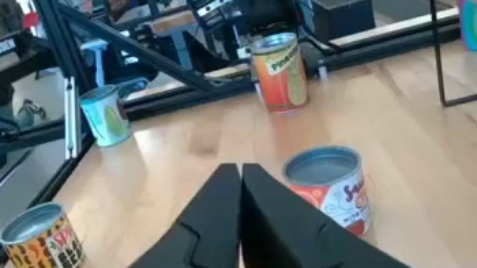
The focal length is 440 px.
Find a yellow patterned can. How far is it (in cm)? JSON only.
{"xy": [41, 242], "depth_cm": 40.2}
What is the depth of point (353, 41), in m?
0.778
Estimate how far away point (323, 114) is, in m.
0.587
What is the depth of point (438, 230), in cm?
33.3
